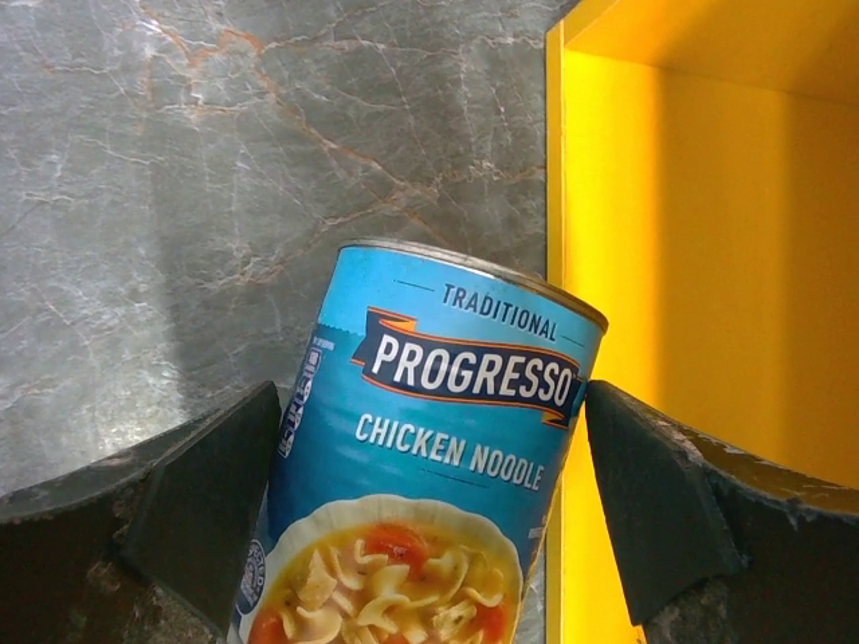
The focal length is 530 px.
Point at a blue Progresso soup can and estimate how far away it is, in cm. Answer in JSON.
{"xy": [431, 415], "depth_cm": 11.0}
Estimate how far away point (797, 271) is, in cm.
25.3
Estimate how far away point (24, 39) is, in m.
0.159
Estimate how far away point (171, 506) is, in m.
0.088
